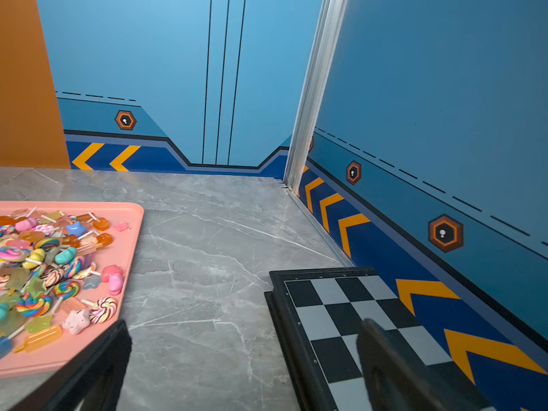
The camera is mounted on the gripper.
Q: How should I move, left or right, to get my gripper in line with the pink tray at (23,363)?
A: left
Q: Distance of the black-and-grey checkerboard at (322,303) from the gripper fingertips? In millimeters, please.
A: around 206 mm
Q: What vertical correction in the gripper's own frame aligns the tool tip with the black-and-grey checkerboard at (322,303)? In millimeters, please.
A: down 132 mm
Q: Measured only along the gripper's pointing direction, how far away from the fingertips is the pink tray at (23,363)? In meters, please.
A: around 0.061 m
